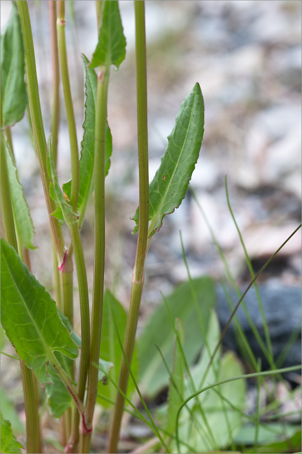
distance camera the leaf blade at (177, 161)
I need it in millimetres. Close to 197 millimetres.
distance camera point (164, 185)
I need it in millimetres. Close to 199 millimetres.
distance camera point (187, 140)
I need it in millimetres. Close to 195 millimetres.
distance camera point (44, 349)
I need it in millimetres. Close to 199 millimetres.
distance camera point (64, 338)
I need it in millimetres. Close to 198 millimetres.
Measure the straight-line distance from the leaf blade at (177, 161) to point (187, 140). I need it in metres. I'd say 0.007 metres.
